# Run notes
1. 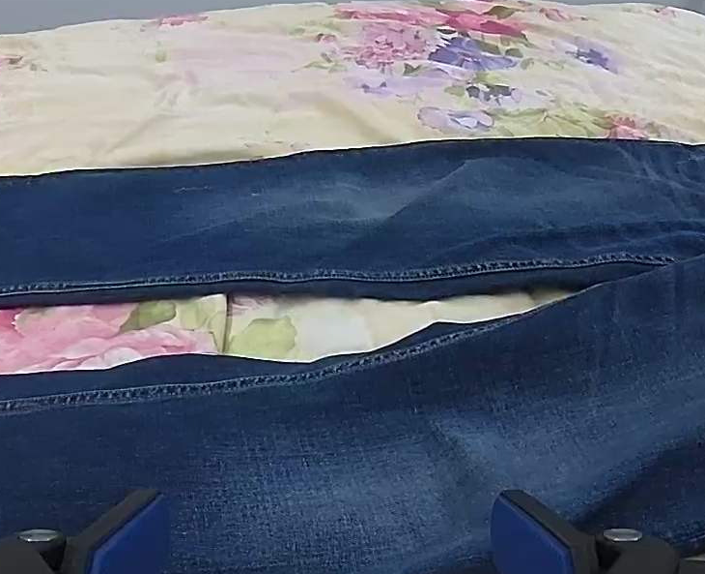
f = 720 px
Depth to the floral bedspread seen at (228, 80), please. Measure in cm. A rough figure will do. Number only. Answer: 78
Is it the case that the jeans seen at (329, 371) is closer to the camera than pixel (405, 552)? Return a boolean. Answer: false
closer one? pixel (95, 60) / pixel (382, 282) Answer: pixel (382, 282)
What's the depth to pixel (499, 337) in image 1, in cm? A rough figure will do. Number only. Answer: 42
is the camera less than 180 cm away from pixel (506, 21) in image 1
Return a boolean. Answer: true
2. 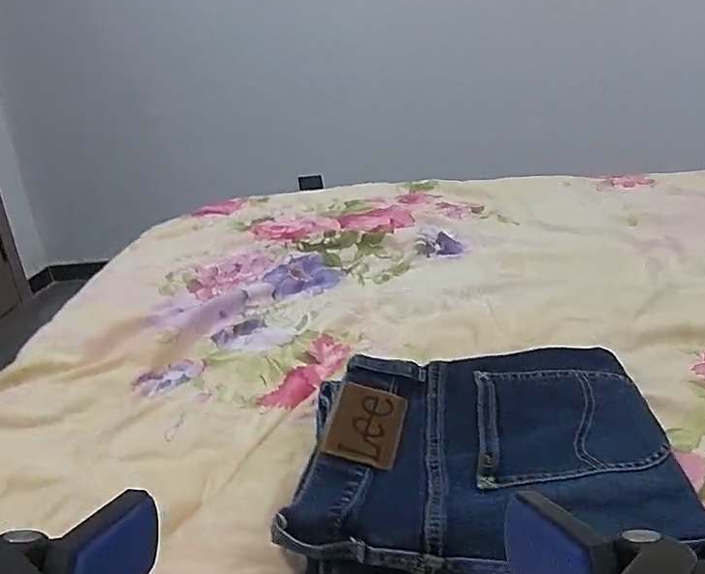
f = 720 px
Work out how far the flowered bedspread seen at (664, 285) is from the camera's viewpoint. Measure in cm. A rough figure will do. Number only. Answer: 71
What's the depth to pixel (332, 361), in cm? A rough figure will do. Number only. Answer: 68
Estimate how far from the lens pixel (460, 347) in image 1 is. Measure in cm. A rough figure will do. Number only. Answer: 41
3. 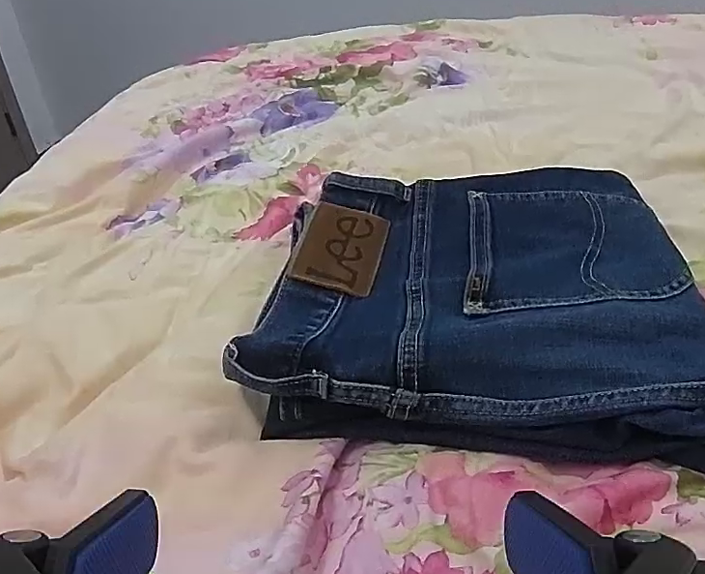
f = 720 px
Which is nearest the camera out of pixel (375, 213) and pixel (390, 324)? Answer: pixel (390, 324)
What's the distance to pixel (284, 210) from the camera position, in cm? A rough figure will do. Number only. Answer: 60
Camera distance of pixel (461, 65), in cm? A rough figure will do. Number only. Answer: 83
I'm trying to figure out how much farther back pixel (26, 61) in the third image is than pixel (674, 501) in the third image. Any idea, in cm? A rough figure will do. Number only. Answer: 244
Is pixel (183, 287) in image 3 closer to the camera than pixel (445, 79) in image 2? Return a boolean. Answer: true
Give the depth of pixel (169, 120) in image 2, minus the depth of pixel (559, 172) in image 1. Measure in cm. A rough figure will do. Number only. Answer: 207
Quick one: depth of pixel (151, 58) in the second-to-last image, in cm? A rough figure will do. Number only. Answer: 261
